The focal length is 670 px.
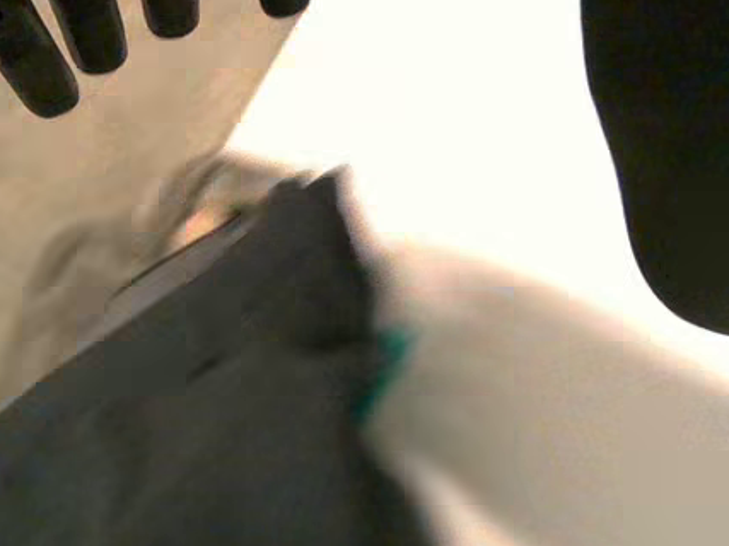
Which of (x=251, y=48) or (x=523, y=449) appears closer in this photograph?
(x=523, y=449)

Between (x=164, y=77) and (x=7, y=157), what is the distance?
0.151 m

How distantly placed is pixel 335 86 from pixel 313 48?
0.237 feet

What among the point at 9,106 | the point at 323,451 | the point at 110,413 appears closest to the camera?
the point at 323,451

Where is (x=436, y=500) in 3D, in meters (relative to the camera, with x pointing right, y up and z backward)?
(0.028, -0.091, -0.272)

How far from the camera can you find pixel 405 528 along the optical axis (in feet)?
0.840

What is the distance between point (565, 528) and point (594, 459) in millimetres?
26

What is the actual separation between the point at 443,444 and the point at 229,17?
1.506 feet

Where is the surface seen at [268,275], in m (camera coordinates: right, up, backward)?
(-0.041, -0.001, -0.287)

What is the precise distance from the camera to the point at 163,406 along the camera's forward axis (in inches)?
10.04

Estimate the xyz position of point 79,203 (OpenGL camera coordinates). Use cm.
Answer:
(-25.2, 6.1, -56.9)

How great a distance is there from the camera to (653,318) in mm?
262

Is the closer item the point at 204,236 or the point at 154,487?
the point at 154,487

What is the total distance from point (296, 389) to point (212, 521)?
50 mm

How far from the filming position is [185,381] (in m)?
0.261

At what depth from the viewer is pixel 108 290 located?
343 millimetres

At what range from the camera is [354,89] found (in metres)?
0.512

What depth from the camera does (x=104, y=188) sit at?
0.578m

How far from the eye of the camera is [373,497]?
0.744ft

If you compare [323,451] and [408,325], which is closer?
[323,451]

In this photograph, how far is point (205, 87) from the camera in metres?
0.601

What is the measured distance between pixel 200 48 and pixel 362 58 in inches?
6.42

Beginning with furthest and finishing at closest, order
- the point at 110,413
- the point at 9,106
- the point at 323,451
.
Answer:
the point at 9,106 > the point at 110,413 > the point at 323,451
